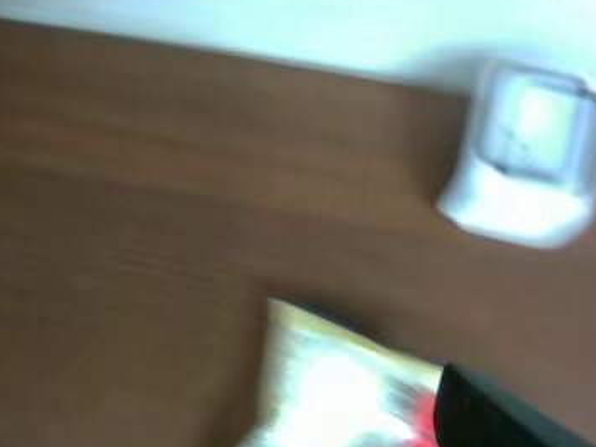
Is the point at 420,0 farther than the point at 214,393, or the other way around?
the point at 420,0

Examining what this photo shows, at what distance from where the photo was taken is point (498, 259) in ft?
1.623

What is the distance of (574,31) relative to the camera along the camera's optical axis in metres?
0.481

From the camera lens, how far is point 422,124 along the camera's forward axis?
525 mm

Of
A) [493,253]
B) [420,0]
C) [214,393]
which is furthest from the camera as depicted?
[493,253]

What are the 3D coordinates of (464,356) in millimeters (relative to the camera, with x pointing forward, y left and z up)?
(467, -130, -106)

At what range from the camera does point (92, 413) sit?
0.413 metres

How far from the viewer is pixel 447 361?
463 mm

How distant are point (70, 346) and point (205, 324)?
111mm

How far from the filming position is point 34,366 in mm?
417

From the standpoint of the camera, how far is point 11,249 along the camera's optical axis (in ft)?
1.446

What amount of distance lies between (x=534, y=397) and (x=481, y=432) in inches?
16.69

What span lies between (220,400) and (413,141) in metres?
0.283

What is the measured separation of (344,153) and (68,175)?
249 mm

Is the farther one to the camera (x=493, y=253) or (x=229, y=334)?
(x=493, y=253)

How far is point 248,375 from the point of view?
0.439 m

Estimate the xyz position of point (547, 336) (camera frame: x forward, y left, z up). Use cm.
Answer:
(48.0, -19.9, -9.0)

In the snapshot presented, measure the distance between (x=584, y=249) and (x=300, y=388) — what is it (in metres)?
0.277

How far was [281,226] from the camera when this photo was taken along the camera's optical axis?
47.9 cm

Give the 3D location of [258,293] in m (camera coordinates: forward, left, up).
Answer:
(0.459, 0.034, -0.058)

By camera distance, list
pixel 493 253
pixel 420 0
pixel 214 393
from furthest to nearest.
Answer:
pixel 493 253 → pixel 420 0 → pixel 214 393

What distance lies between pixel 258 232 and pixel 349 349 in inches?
4.97
